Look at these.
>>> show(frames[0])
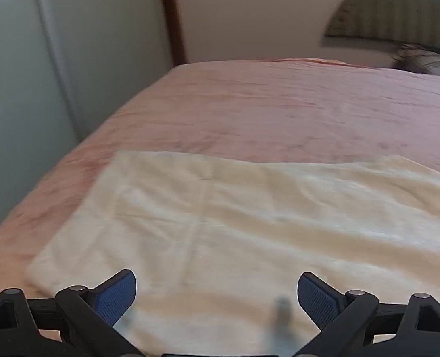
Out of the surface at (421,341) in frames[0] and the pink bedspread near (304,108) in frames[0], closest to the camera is the surface at (421,341) in frames[0].
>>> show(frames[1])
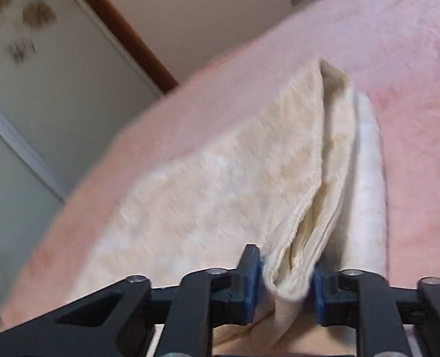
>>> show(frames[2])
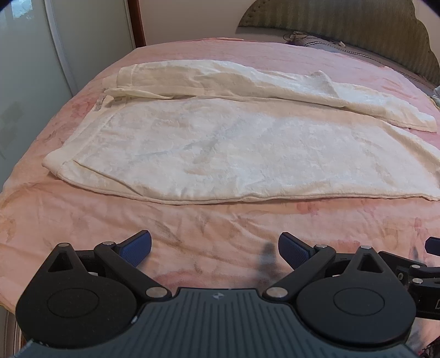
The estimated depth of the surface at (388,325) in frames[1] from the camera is 2.6 inches.
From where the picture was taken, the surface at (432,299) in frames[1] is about 2.8 inches away.
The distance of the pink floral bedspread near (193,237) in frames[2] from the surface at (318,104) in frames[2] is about 12.8 inches.
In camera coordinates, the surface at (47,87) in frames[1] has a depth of 51.6 inches.
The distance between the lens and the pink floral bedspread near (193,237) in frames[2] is 8.0 inches.
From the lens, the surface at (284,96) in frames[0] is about 19.3 inches away.
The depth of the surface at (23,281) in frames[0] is 8.2 inches.
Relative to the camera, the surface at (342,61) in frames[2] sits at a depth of 22.3 inches.
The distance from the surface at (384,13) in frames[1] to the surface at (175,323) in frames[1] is 17.6 inches.
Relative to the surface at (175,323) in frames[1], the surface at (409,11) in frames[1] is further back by 10.8 inches.
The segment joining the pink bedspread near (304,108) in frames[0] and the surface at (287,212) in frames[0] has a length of 9.7 inches.
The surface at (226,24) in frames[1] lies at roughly 61.0 inches from the camera.
